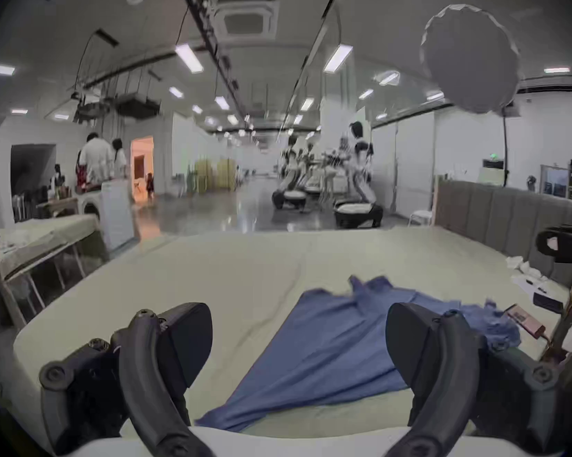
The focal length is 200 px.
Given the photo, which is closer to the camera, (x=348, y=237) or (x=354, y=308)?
(x=354, y=308)

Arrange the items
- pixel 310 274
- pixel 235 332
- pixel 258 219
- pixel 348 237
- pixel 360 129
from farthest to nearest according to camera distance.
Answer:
pixel 258 219, pixel 360 129, pixel 348 237, pixel 310 274, pixel 235 332

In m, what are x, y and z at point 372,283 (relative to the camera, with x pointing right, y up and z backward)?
(0.276, -0.182, -0.577)

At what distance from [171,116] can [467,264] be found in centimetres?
801.1

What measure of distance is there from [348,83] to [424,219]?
583.4cm

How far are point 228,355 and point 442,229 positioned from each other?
1.50m

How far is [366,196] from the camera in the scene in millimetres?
2686

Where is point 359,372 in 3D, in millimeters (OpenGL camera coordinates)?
(138, -290, -306)

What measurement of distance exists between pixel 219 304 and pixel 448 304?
2.260 ft

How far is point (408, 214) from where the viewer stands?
294.0 cm

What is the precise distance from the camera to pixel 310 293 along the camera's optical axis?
1.903 ft

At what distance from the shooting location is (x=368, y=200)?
269.1cm

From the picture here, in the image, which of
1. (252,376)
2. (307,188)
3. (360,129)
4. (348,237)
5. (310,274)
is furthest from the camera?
(307,188)

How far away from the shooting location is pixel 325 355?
35.4cm

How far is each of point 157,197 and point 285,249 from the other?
7240 millimetres

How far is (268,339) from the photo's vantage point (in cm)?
41.9

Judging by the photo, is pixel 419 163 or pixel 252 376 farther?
pixel 419 163

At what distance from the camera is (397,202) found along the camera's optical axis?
3.22m

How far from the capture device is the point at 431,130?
82.89 inches

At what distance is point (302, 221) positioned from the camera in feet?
10.78

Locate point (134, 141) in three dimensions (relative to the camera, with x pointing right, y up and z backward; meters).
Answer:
(-5.837, 3.157, -5.545)

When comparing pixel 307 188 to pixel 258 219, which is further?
pixel 307 188

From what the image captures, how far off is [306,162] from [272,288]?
365.6cm
